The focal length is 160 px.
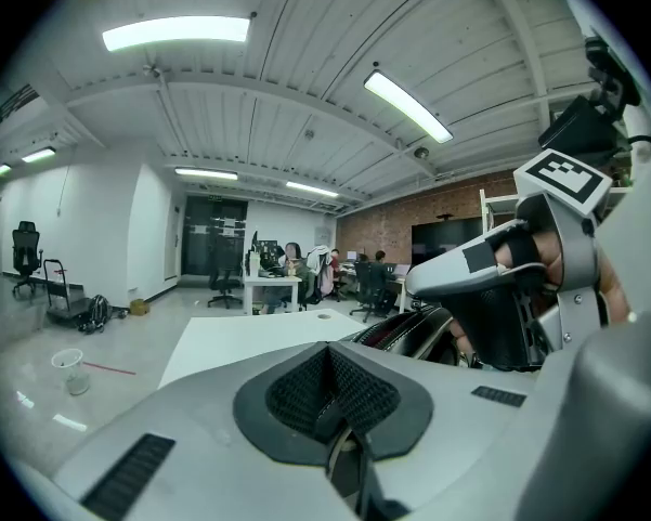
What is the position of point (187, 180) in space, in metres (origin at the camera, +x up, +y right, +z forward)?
(1.870, -3.170, 2.908)

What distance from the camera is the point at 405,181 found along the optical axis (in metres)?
3.162

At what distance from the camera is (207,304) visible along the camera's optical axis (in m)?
2.514

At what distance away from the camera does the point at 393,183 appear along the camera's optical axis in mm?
3348

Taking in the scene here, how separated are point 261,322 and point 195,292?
11.850ft

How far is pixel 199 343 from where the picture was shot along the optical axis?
1.108ft

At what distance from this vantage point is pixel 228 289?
2.813 m

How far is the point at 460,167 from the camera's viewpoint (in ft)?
7.209

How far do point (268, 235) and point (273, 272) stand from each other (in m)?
2.956

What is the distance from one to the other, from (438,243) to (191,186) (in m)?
5.456

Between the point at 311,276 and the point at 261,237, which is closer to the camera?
the point at 311,276

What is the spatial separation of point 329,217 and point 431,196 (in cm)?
317.4

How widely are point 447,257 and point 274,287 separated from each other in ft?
7.086

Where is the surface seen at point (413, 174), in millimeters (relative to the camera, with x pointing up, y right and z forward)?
(1722, 1755, 2851)

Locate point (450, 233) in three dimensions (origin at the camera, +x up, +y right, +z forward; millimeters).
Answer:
(400, 1812, 2043)

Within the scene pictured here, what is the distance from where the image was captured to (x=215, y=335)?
0.401 m

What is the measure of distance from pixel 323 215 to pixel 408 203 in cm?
272.0

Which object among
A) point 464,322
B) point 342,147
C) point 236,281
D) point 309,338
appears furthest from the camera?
point 236,281

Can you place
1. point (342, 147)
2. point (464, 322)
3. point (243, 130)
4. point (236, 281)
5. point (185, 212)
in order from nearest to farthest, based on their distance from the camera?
point (464, 322) → point (243, 130) → point (342, 147) → point (236, 281) → point (185, 212)

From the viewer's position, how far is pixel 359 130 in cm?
171.7

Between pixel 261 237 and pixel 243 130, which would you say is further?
pixel 261 237

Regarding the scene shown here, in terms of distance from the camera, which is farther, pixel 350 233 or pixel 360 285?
pixel 350 233

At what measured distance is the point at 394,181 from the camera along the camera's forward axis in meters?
3.246
